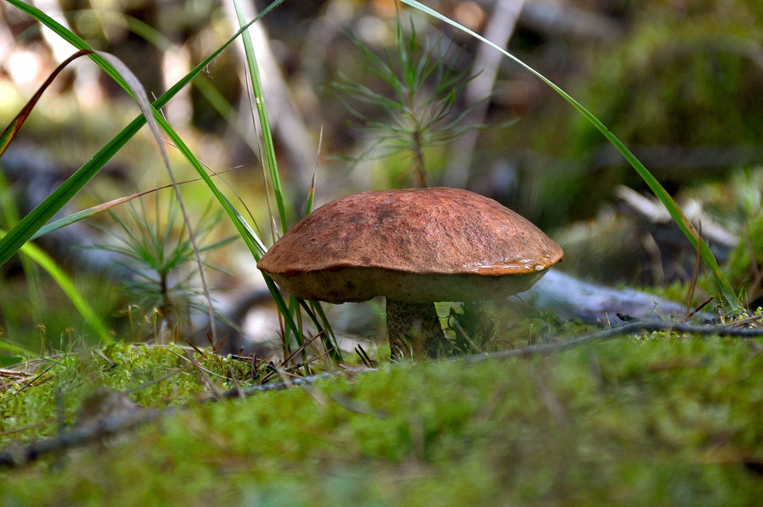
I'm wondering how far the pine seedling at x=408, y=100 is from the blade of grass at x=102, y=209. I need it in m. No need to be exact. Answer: Looks like 0.16 m.
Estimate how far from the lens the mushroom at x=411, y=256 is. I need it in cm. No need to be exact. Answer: That's 22 cm.
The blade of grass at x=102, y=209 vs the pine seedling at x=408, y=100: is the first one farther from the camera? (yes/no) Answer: no
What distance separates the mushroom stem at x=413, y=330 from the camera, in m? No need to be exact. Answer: About 0.25 m from the camera.
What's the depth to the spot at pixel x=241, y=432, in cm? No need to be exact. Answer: Looks like 16 cm.
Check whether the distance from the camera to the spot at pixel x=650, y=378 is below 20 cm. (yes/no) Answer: yes
